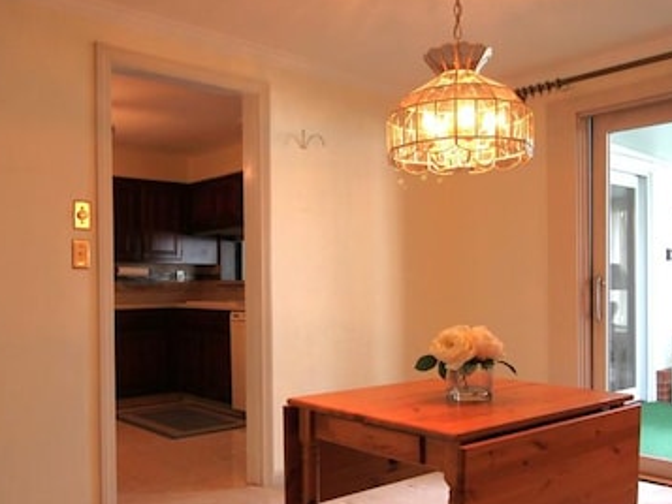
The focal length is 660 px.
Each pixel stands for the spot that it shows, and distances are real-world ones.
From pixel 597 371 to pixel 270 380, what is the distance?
1755mm

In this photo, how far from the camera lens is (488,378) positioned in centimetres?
180

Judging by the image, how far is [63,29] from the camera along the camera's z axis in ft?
9.07

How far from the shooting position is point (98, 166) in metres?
2.81

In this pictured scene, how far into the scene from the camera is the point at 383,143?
4022 mm

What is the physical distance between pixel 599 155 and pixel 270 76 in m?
1.80

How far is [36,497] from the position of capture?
8.40 ft

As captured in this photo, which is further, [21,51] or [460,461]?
[21,51]

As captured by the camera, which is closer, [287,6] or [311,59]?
[287,6]

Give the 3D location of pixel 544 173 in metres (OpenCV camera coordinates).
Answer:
(1.15, -0.42, 3.66)

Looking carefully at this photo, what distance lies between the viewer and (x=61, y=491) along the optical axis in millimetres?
2627

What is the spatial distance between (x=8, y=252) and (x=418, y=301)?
7.77ft

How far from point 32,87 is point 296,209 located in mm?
1368

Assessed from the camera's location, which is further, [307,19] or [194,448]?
[194,448]

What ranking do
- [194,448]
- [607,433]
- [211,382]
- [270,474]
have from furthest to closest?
[211,382] → [194,448] → [270,474] → [607,433]

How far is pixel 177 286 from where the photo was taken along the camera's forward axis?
20.6 ft

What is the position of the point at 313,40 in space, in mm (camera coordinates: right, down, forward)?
(-109, -1011, 3254)

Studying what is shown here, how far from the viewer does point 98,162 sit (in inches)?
111

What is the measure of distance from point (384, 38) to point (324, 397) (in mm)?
2033

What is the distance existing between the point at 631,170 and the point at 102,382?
9.53 ft

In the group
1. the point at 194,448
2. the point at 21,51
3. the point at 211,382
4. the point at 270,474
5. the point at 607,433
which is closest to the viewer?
the point at 607,433

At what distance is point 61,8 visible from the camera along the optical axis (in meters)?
2.75

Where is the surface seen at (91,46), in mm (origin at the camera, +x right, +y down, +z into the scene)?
(-1028, -858, 2835)
